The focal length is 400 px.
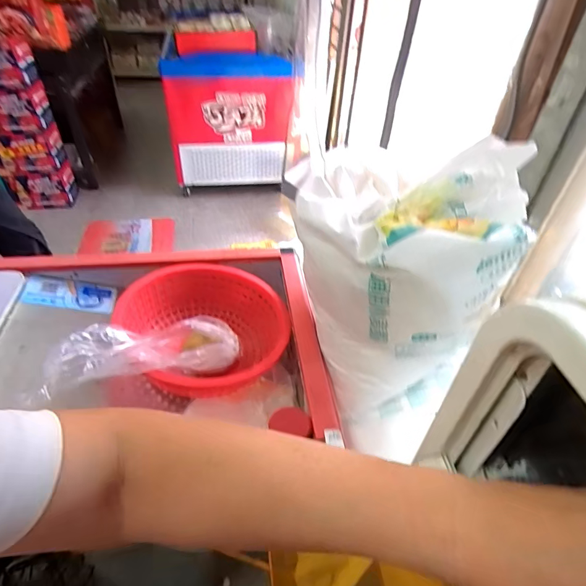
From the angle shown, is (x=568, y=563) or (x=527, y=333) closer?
(x=568, y=563)

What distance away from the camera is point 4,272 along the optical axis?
0.844m

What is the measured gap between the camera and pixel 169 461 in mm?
237

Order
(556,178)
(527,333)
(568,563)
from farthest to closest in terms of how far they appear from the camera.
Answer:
(556,178) → (527,333) → (568,563)

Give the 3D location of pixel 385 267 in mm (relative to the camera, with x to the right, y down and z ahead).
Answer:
(113, -31, 492)

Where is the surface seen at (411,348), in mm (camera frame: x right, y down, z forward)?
(183, 86, 618)

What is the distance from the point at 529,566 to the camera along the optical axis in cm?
16.9

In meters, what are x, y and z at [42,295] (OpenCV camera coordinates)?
(-0.519, 0.006, 0.830)

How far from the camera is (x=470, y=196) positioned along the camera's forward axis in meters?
0.570

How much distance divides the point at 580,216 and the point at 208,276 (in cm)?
84.8

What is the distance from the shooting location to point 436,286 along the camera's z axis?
1.634 feet

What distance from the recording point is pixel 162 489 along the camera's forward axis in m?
0.236

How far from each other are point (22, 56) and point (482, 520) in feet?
8.718

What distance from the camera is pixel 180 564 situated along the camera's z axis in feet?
3.761

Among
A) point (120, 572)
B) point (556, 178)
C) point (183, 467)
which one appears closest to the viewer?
point (183, 467)

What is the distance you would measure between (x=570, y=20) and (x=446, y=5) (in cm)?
59.2

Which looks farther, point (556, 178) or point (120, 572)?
point (120, 572)

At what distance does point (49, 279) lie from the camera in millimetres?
879

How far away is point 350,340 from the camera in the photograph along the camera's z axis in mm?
685

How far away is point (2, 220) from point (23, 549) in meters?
1.425

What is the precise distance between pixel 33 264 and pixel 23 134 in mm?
1958

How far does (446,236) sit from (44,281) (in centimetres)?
82.5

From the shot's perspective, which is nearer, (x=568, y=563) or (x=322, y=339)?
(x=568, y=563)
